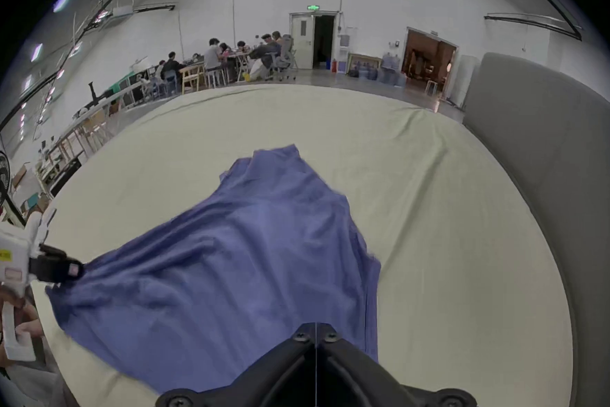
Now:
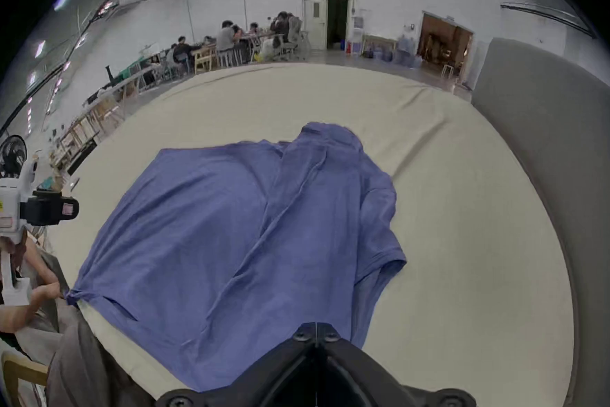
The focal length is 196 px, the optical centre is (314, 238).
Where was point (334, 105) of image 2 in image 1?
[323, 137]
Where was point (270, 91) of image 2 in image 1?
[251, 119]
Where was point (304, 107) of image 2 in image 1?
[289, 141]
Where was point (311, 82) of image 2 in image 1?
[296, 107]
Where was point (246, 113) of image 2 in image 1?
[223, 148]
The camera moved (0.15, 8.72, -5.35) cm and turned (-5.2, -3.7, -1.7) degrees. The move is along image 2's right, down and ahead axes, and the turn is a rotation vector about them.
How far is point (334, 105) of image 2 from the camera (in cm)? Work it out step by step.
In image 1: (323, 137)
Lens distortion: too large to triangulate
Estimated depth ≈ 46.7 cm
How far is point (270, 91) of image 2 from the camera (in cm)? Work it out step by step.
In image 1: (251, 119)
Lens distortion: too large to triangulate
Estimated depth ≈ 54.5 cm
